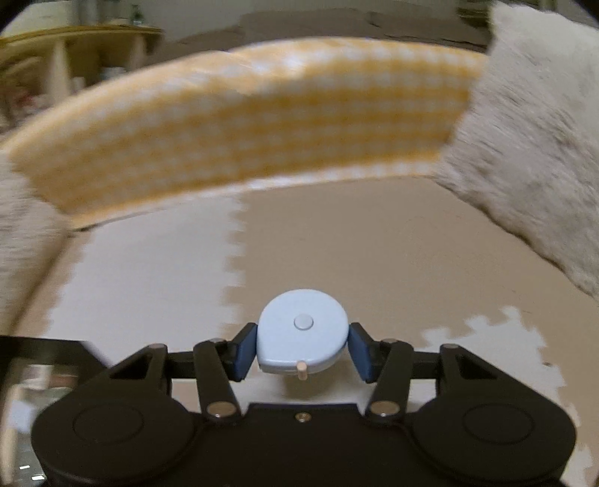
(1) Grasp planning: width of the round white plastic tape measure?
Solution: 0.043m.
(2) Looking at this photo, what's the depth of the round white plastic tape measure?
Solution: 0.131m.
